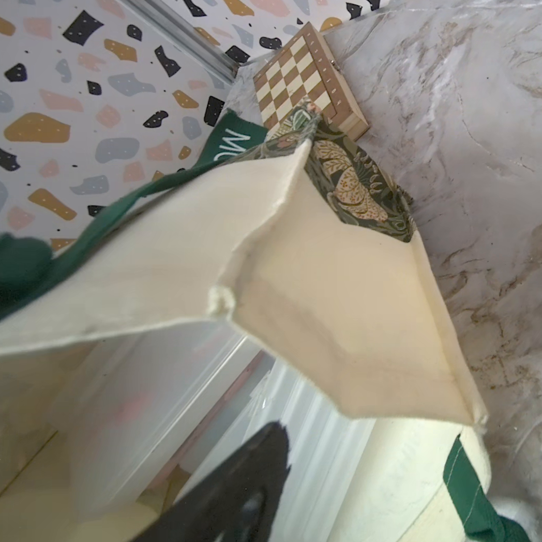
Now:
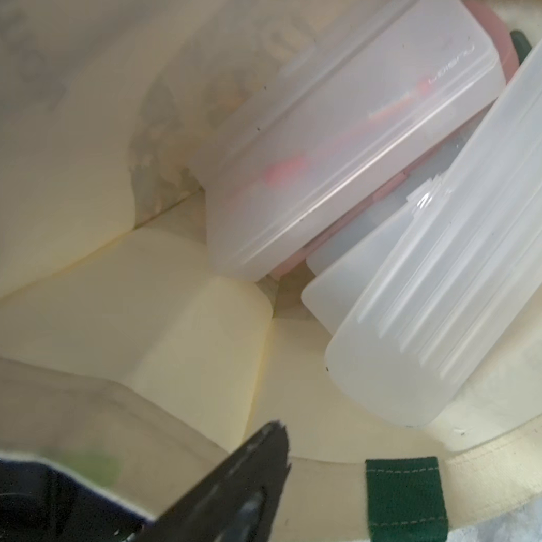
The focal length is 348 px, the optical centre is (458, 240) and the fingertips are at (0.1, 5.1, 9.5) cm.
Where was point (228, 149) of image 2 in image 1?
[79, 398]
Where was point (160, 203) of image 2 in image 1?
[22, 457]
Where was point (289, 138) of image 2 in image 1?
[132, 378]
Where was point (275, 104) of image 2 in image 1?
[115, 352]
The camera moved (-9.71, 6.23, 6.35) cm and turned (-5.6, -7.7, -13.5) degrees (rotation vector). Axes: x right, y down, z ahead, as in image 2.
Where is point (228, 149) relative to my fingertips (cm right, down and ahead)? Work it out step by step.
Match in image 1: (79, 398)
Lens distortion: small, but non-square pixels can throw off triangulation
Depth ≈ 21.8 cm
Right of the camera ≈ -14.4 cm
Down from the camera ≈ -5.3 cm
From the fingertips = (right, down, depth) - fingertips = (-14.4, -5.3, 21.8) - (0.1, 5.1, 9.5) = (-14.5, -10.4, 12.3) cm
Would the fingertips close on that exact spot? no
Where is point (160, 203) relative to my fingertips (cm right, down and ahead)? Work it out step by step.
Match in image 1: (22, 457)
Lens distortion: small, but non-square pixels can throw off triangulation
Depth ≈ 21.8 cm
Right of the camera = (x - centre x) * depth / focal length = (160 - 458) * 21.8 / 348 = -18.7 cm
Down from the camera = (y - centre y) * depth / focal length = (203 - 240) * 21.8 / 348 = -2.3 cm
From the fingertips = (right, down, depth) - fingertips = (-18.7, -2.3, 21.8) - (0.1, 5.1, 9.5) = (-18.8, -7.4, 12.3) cm
Would the fingertips close on that exact spot? no
